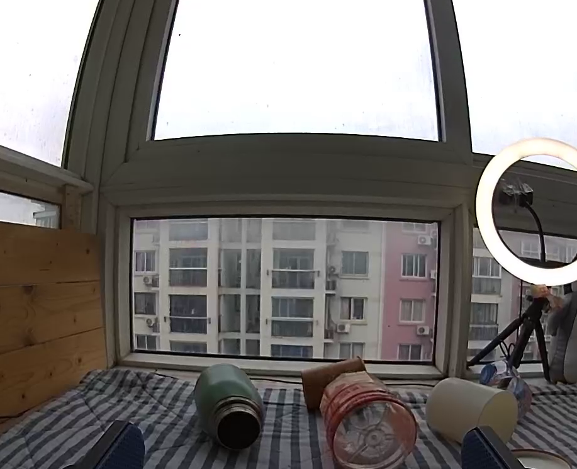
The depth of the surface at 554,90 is 0.731 metres.
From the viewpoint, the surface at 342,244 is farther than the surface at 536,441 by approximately 0.417 metres.
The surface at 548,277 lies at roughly 0.549 metres from the camera.
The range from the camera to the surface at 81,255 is 0.633 metres.
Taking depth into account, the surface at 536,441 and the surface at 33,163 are 0.811 metres apart.
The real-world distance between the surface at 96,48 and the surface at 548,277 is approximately 0.997 metres.
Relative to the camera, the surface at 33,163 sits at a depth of 0.529 metres.
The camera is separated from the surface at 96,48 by 0.715 metres.
